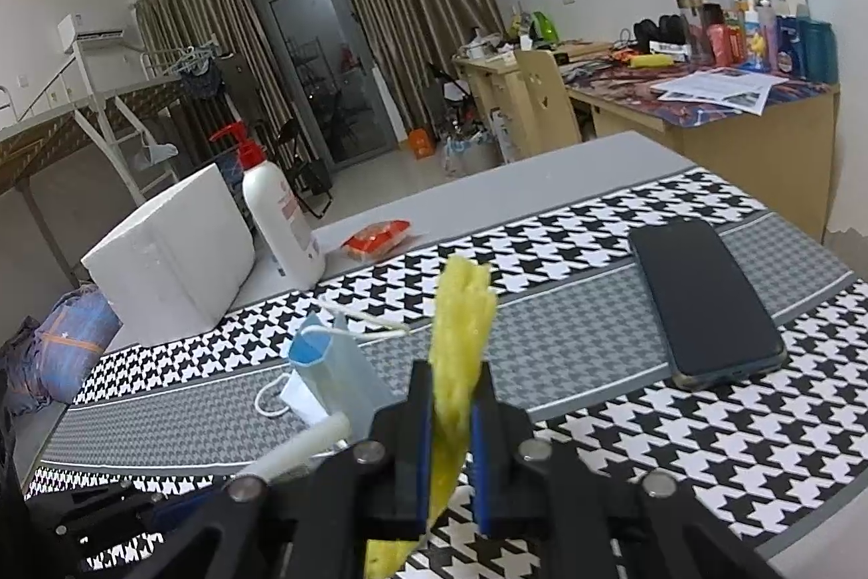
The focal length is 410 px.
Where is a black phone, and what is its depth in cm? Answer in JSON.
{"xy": [719, 332], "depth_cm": 20.3}
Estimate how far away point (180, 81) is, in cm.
229.7
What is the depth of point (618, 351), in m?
0.239
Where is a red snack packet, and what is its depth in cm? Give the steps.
Position in the image: (376, 239)
Edges: (351, 257), (404, 220)
Size in pixels = sqrt((404 - 351)^2 + (257 - 220)^2) = 65 px
Actual size: about 7.4 cm
Distance = focal length * actual size / size in pixels = 410 * 7.4 / 65 = 46.7 cm
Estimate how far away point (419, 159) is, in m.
3.400
